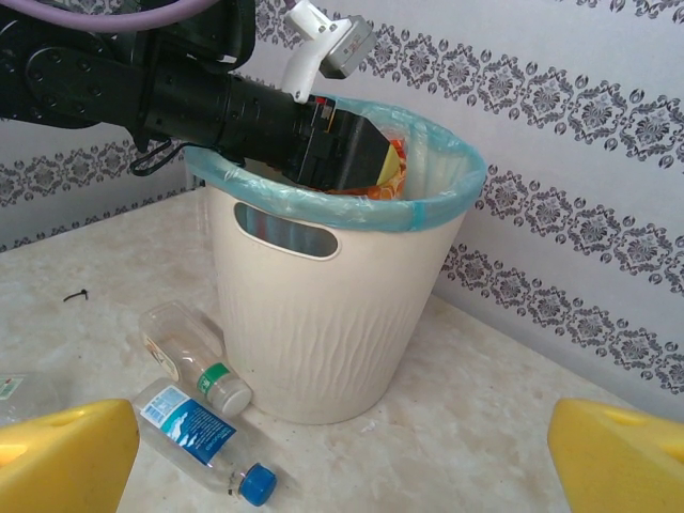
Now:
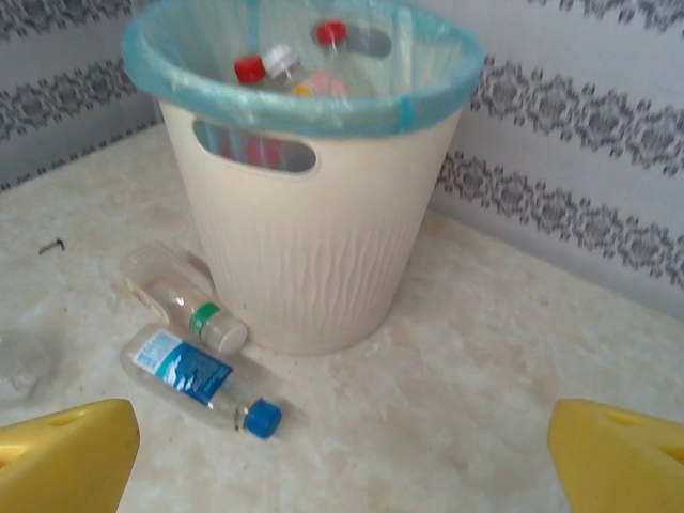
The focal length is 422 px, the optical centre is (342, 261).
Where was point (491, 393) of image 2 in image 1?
[482, 482]
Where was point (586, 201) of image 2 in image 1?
[579, 300]
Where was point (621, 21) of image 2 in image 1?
[607, 148]
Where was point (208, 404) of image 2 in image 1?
[208, 464]
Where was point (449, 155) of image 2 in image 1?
[453, 247]
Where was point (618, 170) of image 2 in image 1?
[607, 274]
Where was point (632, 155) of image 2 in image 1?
[620, 262]
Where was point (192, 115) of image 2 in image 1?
[236, 200]
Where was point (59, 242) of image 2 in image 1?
[83, 291]
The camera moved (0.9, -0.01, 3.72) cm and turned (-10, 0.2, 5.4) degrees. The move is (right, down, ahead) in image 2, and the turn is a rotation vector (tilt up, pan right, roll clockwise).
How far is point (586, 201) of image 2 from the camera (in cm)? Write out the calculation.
Same point in image 1: (579, 300)
Lens distortion: small
With the camera's turn undone = (579, 300) rotated by (10, -0.2, -5.4) degrees = (577, 204)
Disparity in x = 577 - 586 = -9 px, too small to triangulate
Depth ≈ 54.8 cm
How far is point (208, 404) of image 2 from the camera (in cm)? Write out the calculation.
Same point in image 1: (208, 464)
Lens distortion: small
With the camera's turn undone = (208, 464) rotated by (10, -0.2, -5.4) degrees = (230, 390)
Disparity in x = 230 - 208 = 22 px
Pixels from centre = 230 - 342 = -112 px
Depth = (focal length × move right - pixels from centre × move ahead) / disparity = (422 × 0.9 - (-112) × 3.72) / 22 = (379.8 - (-416.64)) / 22 = 796.44 / 22 = 36.2 cm
